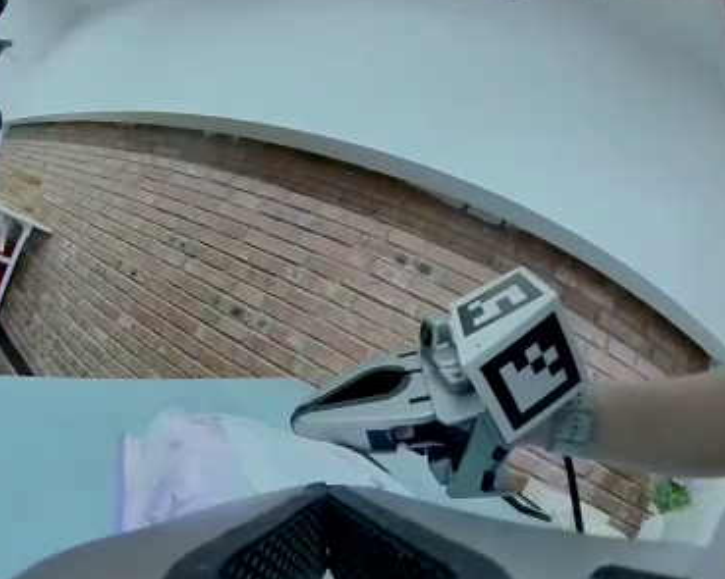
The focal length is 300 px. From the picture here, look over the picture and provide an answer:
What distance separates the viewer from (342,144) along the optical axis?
0.864 meters

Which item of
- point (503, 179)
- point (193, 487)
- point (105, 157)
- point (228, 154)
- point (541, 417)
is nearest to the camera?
point (193, 487)

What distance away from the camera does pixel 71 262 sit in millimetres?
1046

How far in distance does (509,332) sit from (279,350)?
772 millimetres

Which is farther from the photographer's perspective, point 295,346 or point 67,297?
point 67,297

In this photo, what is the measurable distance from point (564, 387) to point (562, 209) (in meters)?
0.776

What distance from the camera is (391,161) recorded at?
0.844 metres

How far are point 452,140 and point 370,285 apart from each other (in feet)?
1.587

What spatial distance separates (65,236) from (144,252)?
0.678 meters

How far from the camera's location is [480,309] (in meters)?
0.193

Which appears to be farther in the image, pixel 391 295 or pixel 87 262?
pixel 87 262

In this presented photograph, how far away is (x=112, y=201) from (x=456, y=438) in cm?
160.4

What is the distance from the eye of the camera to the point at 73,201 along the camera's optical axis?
3.797ft

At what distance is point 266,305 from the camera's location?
0.876 m

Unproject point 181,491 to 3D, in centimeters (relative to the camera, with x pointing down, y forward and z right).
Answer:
(8.1, 9.0, -7.3)

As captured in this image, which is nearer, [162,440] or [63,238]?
[162,440]

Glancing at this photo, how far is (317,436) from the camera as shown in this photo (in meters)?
0.183

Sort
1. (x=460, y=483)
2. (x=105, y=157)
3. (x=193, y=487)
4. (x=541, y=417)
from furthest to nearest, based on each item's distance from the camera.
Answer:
(x=105, y=157) > (x=460, y=483) > (x=541, y=417) > (x=193, y=487)

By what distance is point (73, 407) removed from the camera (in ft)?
0.505

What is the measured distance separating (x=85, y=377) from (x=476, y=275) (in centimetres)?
151.3

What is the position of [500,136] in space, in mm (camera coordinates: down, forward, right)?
(-453, 814, 403)

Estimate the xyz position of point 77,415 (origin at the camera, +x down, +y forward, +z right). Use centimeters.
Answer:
(8.8, 14.9, -21.2)

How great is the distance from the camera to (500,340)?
15.0 centimetres
